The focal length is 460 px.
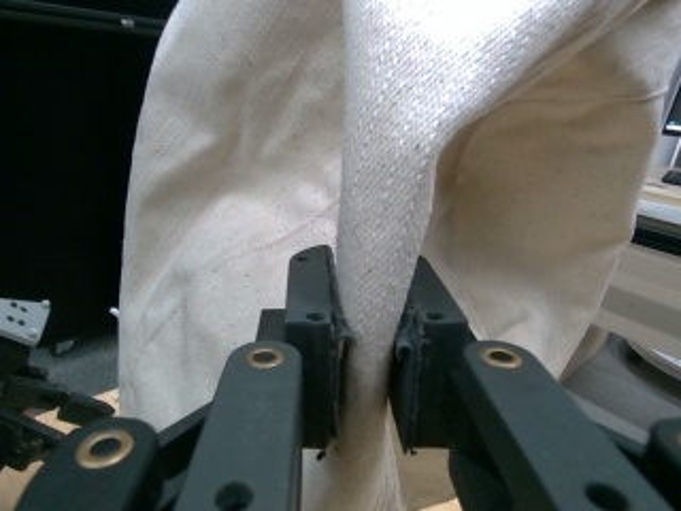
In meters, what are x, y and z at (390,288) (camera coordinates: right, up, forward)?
(0.009, -0.006, 0.085)

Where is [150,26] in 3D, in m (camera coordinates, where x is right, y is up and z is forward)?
(-0.427, 0.513, 1.008)

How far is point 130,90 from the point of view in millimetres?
1031

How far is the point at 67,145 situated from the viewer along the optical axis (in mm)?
982

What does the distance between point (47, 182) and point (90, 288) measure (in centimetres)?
30.1

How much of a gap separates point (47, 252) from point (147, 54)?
0.515m

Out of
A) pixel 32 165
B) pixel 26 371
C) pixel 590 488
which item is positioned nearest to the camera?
pixel 590 488

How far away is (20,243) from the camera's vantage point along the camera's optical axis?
3.258ft

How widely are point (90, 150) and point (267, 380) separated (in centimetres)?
113.9

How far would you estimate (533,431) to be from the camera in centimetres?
5.6

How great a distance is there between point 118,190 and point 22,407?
0.876 meters

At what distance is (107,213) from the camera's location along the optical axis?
3.652ft

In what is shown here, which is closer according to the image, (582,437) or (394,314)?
(582,437)

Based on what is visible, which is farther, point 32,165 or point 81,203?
point 81,203

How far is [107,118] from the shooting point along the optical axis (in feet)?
3.344

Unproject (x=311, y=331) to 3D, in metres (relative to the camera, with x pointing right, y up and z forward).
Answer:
(-0.005, -0.012, 0.076)

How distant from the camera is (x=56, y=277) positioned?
1082 mm

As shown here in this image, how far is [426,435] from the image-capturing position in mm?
80

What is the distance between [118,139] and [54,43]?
0.232m

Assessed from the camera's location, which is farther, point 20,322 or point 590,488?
point 20,322

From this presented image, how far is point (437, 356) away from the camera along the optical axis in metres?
0.077

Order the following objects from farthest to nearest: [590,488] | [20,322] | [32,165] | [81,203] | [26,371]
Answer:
[81,203] → [32,165] → [26,371] → [20,322] → [590,488]
